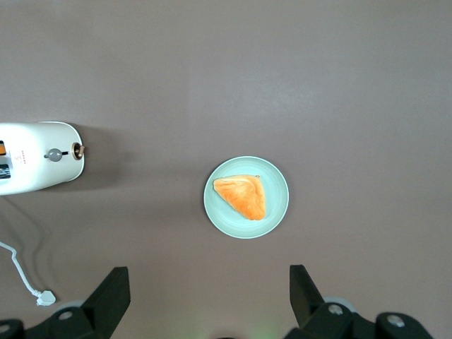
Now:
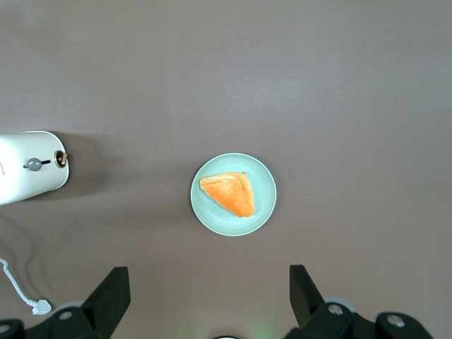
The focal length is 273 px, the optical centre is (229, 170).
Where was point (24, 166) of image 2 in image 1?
[45, 156]
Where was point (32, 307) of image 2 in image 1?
[36, 297]
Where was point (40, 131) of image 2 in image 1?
[58, 122]
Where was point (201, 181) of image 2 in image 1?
[215, 182]
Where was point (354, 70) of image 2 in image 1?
[372, 82]
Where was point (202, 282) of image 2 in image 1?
[208, 283]
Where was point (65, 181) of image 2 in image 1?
[79, 174]
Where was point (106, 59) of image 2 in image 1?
[129, 55]
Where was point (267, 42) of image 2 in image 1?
[289, 49]
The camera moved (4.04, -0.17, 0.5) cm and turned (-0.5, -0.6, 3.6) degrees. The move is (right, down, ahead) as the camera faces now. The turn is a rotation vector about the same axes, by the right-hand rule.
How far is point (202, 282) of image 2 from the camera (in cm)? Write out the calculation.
Same point in image 1: (208, 283)
Lens distortion: small
Without the rotation = (208, 283) rotated by (0.5, 0.6, -3.6) degrees = (218, 281)
Shift in x = 218 - 202 = 16 px
Pixels from centre = 218 - 229 = -11 px
Depth = (focal length * move right - pixels from centre * move ahead) / shift = (273 * 4.04 - (-11) * 0.5) / 16 = (1102.92 - (-5.5)) / 16 = 1108.42 / 16 = 69.3 cm
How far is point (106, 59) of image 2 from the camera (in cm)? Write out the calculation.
Same point in image 1: (129, 55)
Lens distortion: small
Without the rotation = (129, 55) rotated by (0.5, 0.6, -3.6) degrees = (125, 59)
Shift in x = 125 - 106 = 19 px
Pixels from centre = 125 - 229 = -104 px
Depth = (focal length * move right - pixels from centre * move ahead) / shift = (273 * 4.04 - (-104) * 0.5) / 19 = (1102.92 - (-52)) / 19 = 1154.92 / 19 = 60.8 cm
